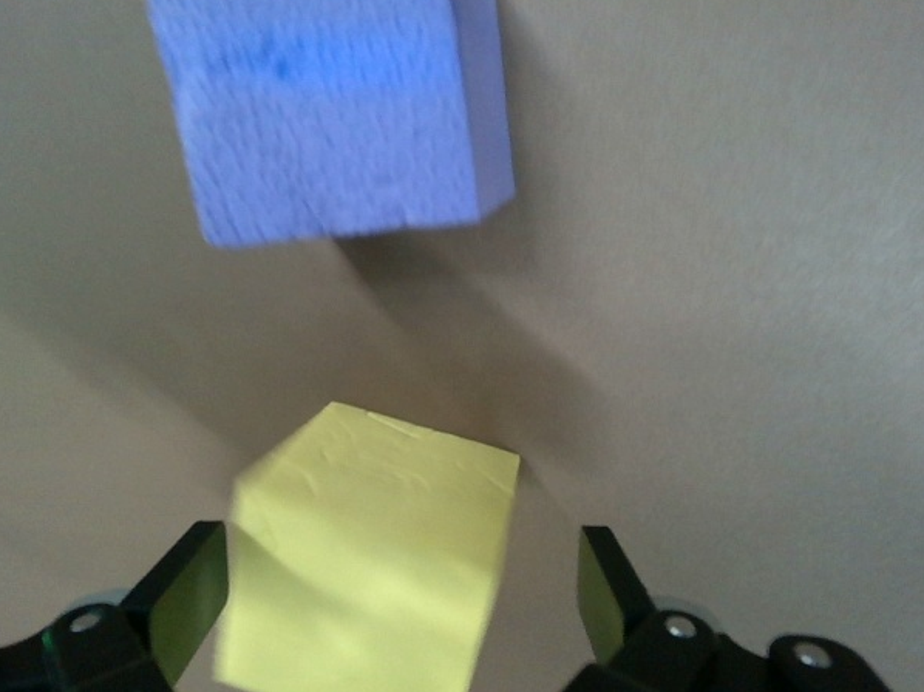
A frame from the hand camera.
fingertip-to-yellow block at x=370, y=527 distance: 3.0 cm
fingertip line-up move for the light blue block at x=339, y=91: left by 0.8 cm / up by 10.9 cm
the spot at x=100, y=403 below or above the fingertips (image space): above
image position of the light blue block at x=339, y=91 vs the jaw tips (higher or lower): higher
